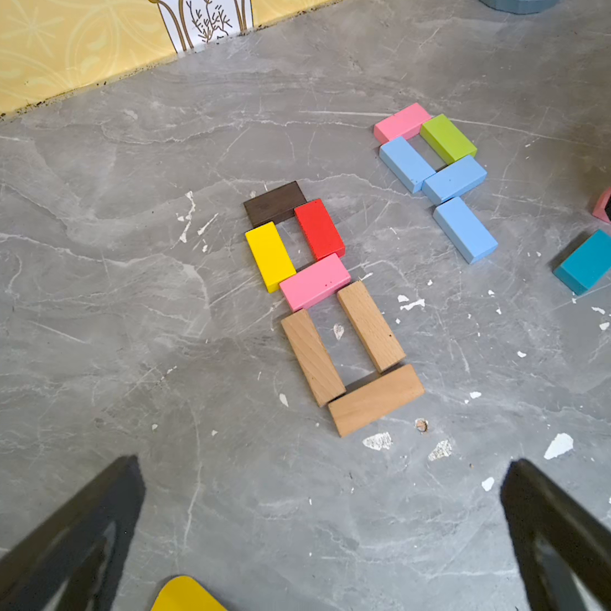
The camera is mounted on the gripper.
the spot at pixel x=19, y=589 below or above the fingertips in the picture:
Below.
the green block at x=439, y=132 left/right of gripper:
Right.
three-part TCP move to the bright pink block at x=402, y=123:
Right 0.098 meters; up 0.035 meters; forward 0.378 meters.
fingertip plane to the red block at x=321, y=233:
0.270 meters.
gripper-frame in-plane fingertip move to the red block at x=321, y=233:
Right 0.006 meters; down 0.047 meters.
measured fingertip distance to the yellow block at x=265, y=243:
0.274 meters.
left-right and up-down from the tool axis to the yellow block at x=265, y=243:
Left 0.047 meters; down 0.053 meters.
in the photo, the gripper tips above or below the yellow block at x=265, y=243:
Below.
